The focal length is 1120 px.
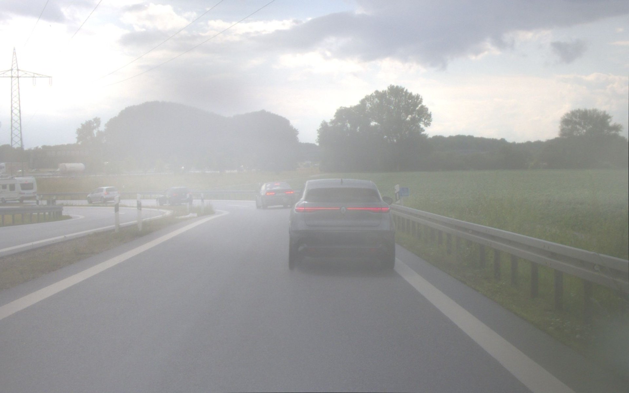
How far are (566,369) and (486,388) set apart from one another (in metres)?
1.20

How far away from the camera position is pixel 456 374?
8.71 metres

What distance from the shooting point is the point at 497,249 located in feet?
62.8

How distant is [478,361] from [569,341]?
5.70 ft

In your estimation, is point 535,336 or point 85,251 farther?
point 85,251

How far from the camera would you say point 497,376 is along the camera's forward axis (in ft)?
28.5

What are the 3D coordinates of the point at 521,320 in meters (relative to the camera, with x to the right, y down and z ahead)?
(2.20, 1.34, 11.82)

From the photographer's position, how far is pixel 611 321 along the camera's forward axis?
35.4 feet

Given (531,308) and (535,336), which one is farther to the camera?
(531,308)

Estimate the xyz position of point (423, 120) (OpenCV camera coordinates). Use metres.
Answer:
(3.93, -2.55, 39.70)

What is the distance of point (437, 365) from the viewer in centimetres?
908

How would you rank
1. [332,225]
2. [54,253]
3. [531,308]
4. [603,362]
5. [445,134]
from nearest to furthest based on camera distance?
1. [603,362]
2. [531,308]
3. [332,225]
4. [54,253]
5. [445,134]

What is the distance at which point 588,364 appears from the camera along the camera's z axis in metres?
9.16

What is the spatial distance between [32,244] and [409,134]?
17681 millimetres

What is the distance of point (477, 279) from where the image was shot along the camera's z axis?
17.2 metres

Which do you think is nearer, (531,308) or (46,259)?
(531,308)

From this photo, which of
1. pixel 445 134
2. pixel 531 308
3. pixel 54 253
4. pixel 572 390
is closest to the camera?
pixel 572 390

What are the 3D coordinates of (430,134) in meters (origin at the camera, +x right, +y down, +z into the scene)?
(4.21, -2.05, 39.87)

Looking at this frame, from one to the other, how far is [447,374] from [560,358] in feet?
3.91

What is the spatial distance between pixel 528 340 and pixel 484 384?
2.49 m

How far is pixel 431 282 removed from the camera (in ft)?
54.9

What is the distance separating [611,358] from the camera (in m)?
9.63

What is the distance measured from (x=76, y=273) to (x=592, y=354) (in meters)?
9.50
